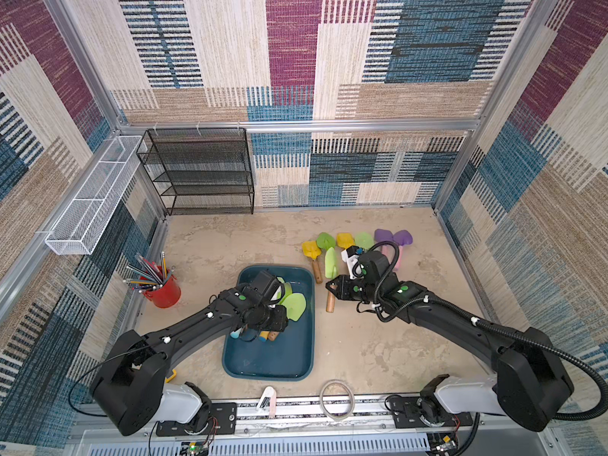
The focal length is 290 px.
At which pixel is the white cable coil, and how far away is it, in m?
(335, 419), 0.746 m
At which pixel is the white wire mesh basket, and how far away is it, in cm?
(79, 228), 71.8 cm
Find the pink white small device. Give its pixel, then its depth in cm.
(267, 404), 75.8 cm
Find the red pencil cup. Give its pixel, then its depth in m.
(168, 295), 0.973 m
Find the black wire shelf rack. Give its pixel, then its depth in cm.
(191, 170), 111.0 cm
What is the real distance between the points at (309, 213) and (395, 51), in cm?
62.6
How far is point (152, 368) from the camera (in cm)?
42.1
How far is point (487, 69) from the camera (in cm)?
85.0
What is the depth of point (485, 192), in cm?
97.3
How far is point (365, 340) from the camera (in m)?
0.876
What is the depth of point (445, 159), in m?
1.096
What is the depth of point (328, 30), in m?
0.757
